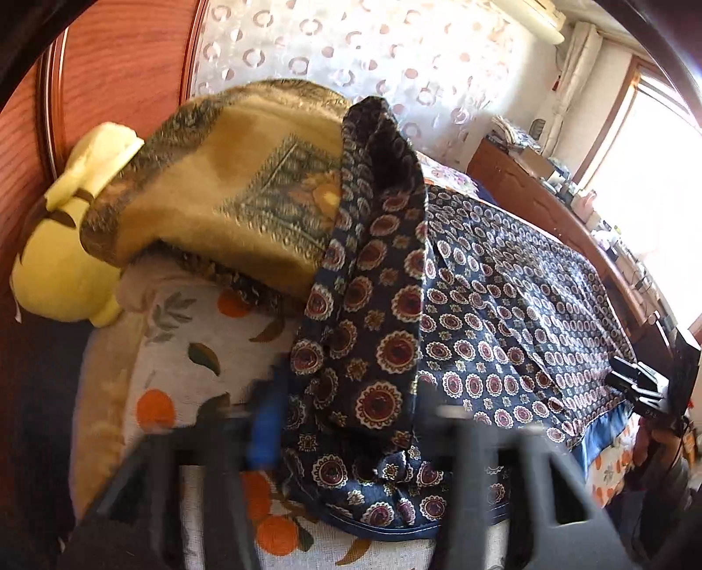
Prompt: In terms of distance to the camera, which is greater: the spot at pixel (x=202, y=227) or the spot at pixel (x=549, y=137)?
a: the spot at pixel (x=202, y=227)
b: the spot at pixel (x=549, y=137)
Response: b

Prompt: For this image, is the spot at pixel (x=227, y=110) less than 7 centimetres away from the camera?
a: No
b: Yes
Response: a

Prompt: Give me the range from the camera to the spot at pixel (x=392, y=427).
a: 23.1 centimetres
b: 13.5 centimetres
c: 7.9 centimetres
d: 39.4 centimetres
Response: c

